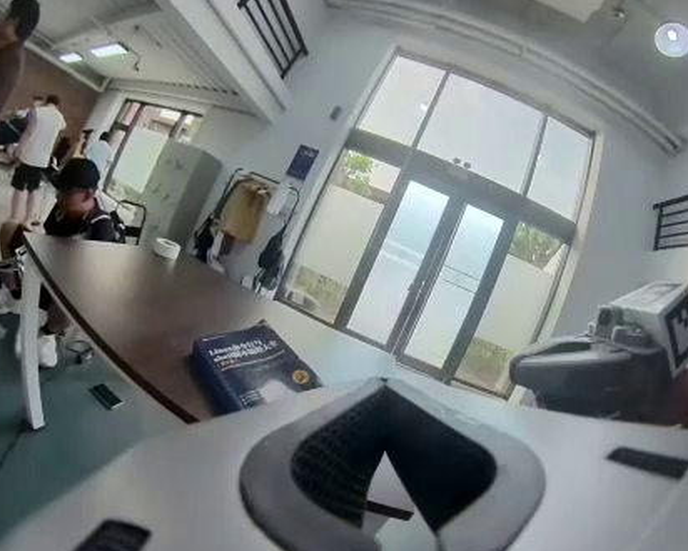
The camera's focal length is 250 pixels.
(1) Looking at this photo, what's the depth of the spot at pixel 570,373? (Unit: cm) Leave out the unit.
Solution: 15.2
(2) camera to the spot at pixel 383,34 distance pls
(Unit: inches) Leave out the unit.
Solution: 115.2
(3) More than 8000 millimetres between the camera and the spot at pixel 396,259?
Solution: no
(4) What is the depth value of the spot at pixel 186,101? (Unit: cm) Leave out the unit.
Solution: 377.8
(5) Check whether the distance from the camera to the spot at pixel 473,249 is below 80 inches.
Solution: no
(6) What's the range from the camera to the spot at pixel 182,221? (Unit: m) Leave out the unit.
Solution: 3.251
